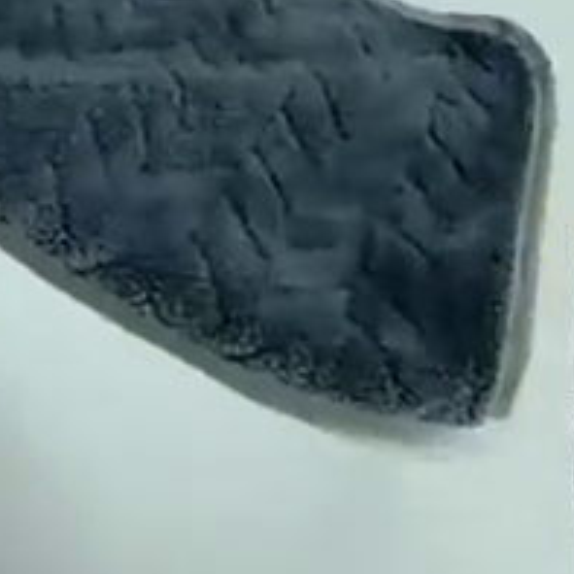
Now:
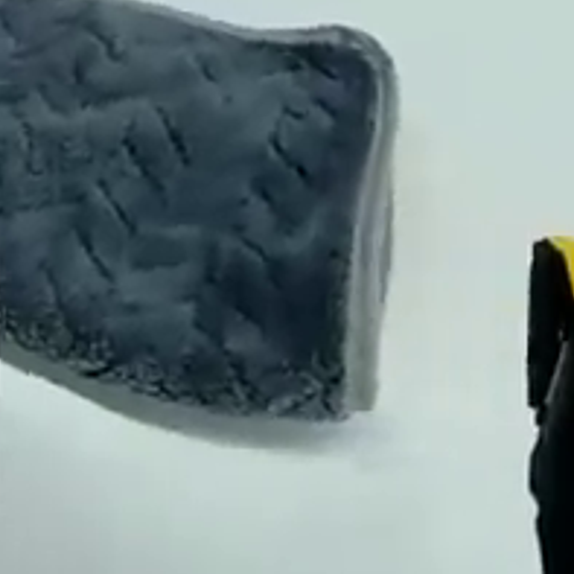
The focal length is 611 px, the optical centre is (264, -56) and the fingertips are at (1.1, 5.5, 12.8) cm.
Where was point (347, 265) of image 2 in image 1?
[509, 271]
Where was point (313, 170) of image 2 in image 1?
[469, 165]
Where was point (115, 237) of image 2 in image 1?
[270, 211]
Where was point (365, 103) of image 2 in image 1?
[523, 103]
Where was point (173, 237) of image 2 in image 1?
[329, 219]
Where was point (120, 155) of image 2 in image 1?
[278, 123]
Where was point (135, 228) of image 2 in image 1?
[290, 205]
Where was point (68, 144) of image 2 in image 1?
[225, 103]
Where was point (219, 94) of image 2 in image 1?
[378, 71]
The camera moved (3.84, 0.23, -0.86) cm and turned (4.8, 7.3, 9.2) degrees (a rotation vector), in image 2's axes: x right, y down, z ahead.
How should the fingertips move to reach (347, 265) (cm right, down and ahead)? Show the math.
In image 1: (509, 271)
Lens distortion: too large to triangulate
Depth by eye ≈ 14.0 cm
Right of the camera ≈ 2.1 cm
Down from the camera ≈ 8.2 cm
From the fingertips = (right, down, depth) − fingertips = (2.1, 8.2, 14.0) − (1.1, 5.5, 12.8) = (1.0, 2.7, 1.2) cm
Between the fingers? no
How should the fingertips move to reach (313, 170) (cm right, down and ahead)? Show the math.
In image 1: (469, 165)
Lens distortion: too large to triangulate
Depth by eye ≈ 18.1 cm
Right of the camera ≈ 1.5 cm
Down from the camera ≈ 7.0 cm
From the fingertips = (right, down, depth) − fingertips = (1.5, 7.0, 18.1) − (1.1, 5.5, 12.8) = (0.4, 1.5, 5.3) cm
Between the fingers? no
